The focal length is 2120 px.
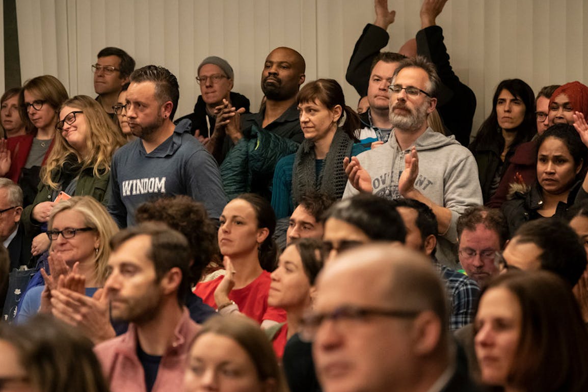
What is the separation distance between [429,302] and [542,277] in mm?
1295

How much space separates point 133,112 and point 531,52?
369 cm

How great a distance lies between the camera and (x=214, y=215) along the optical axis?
30.5ft

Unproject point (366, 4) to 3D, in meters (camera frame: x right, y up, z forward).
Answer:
(0.45, 1.20, 13.26)

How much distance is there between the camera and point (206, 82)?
1250 centimetres

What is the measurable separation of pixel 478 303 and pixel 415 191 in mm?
3246

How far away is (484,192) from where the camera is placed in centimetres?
1054

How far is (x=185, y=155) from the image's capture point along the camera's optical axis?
9552 mm

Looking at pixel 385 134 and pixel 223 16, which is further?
pixel 223 16

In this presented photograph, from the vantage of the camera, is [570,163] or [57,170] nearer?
[570,163]

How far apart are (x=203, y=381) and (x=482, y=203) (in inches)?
172

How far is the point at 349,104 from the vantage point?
13242mm

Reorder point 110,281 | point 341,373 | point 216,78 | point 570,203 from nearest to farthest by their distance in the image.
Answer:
point 341,373 → point 110,281 → point 570,203 → point 216,78

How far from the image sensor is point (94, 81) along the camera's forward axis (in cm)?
1384

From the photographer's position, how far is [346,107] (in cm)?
1040

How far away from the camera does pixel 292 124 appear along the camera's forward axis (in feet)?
37.3

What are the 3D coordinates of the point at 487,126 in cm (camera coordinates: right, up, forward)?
(100, 36, 1100)

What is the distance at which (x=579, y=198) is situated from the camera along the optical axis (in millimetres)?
8434

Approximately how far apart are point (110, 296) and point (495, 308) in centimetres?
179

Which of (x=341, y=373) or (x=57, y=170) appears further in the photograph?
(x=57, y=170)

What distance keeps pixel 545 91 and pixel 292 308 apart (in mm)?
4267

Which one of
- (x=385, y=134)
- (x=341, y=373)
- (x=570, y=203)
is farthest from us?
(x=385, y=134)

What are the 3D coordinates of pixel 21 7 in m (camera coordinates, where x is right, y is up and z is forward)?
(-1.85, 1.28, 14.41)
